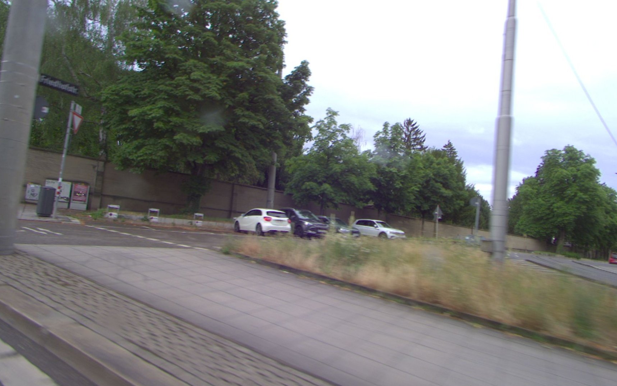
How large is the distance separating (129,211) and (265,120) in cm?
920

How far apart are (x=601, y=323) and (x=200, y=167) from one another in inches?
781

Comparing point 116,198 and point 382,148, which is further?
point 382,148

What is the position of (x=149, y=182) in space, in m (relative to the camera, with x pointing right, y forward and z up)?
(-10.17, 23.12, 0.62)

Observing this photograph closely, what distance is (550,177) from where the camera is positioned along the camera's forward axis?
5956 cm

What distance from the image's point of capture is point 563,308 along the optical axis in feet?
19.4

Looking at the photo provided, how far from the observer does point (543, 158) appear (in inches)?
2400

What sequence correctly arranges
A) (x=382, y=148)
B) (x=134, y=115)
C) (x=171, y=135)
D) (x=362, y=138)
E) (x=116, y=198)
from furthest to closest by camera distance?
(x=362, y=138), (x=382, y=148), (x=116, y=198), (x=171, y=135), (x=134, y=115)

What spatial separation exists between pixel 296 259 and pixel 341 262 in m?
1.47

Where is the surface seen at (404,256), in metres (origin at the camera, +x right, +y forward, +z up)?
(2.30, 8.45, -1.46)

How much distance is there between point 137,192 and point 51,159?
15.2 ft

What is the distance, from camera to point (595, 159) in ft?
189

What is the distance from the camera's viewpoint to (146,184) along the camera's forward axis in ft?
75.4

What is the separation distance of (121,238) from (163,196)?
13976mm

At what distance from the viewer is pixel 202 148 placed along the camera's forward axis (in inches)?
866

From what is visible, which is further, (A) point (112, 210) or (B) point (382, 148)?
(B) point (382, 148)

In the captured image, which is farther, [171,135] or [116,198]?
[116,198]

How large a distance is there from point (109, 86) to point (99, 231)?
37.2 ft

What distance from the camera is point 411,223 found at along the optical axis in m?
39.3

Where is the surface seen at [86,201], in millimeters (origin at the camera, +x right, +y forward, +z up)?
(-12700, 20695, -470)

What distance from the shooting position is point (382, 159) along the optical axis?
92.4ft

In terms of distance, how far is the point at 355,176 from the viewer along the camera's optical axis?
25.8 m

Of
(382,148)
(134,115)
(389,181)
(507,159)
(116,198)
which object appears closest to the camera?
(507,159)
